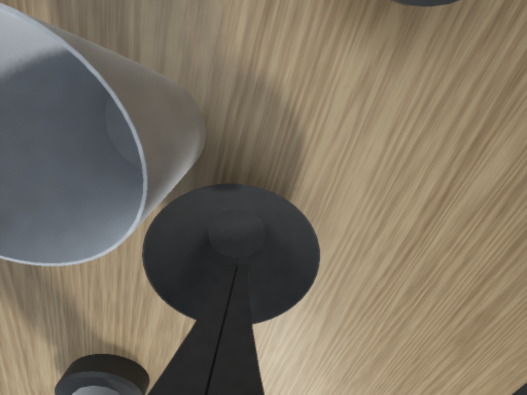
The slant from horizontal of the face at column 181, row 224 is 48°.
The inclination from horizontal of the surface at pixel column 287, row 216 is 50°.
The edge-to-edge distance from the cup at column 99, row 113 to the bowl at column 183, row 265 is 0.6 centimetres.
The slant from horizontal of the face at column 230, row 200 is 47°.
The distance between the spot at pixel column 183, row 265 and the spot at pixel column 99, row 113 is 11.8 centimetres.
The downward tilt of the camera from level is 67°.
